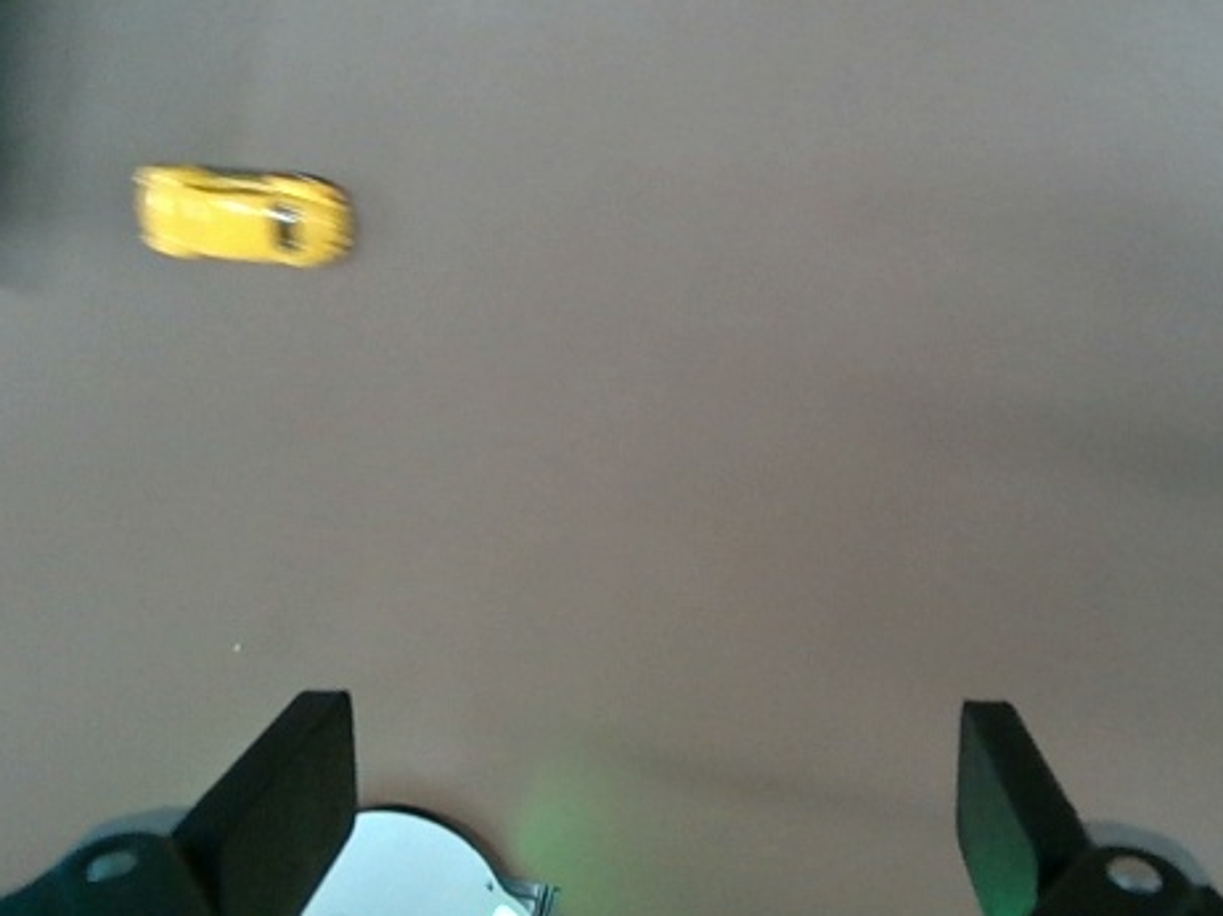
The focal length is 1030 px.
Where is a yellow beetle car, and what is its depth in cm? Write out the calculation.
Location: (247, 215)
Endpoints: (136, 208), (355, 225)
Span in the image = sqrt((355 - 136)**2 + (225 - 208)**2) = 220 px
Actual span ~ 12.3 cm
Depth = focal length * actual span / span in the image = 1030 * 12.3 / 220 = 57.6 cm
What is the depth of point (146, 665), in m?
0.659
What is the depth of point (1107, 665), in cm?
61.8
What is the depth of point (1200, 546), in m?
0.590
